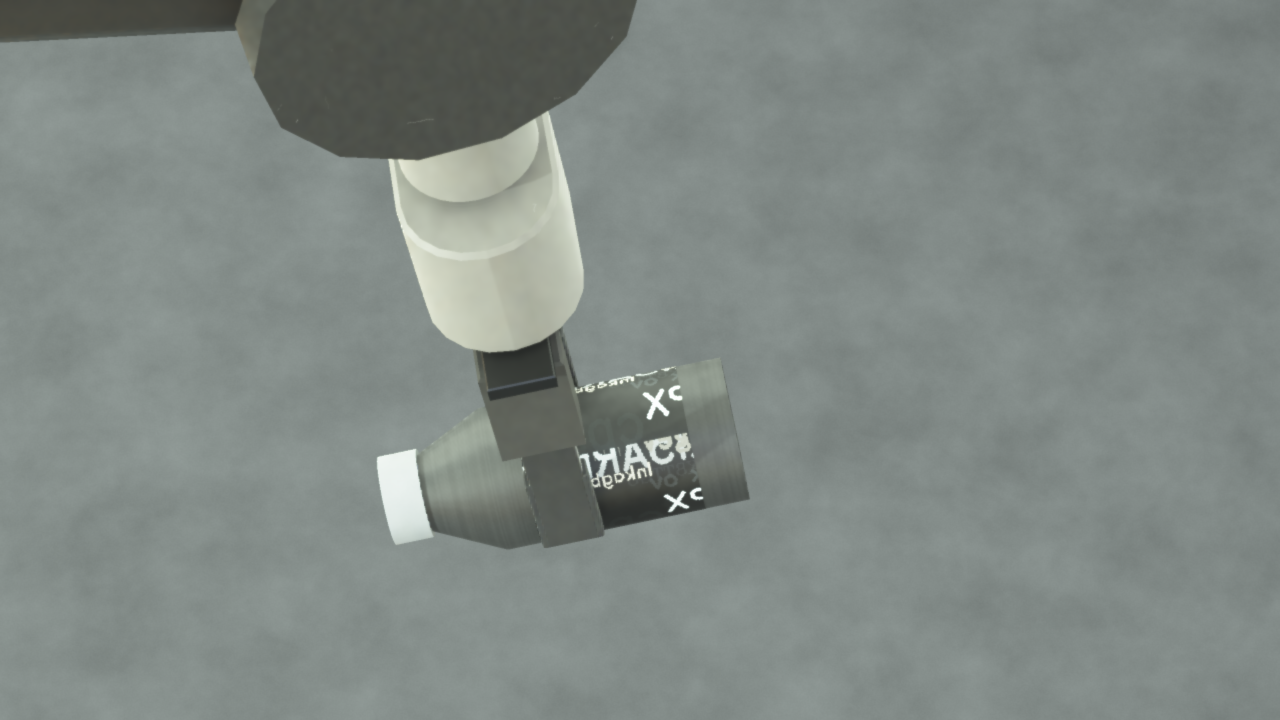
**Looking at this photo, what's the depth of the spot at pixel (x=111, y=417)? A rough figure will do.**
About 2.6 meters.

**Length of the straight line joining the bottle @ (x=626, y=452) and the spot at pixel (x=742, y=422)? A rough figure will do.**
Just about 1.3 meters.

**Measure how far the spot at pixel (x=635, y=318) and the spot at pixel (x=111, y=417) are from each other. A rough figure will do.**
Just about 0.3 meters.

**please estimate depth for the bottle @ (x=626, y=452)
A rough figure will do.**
Close to 1.3 meters.

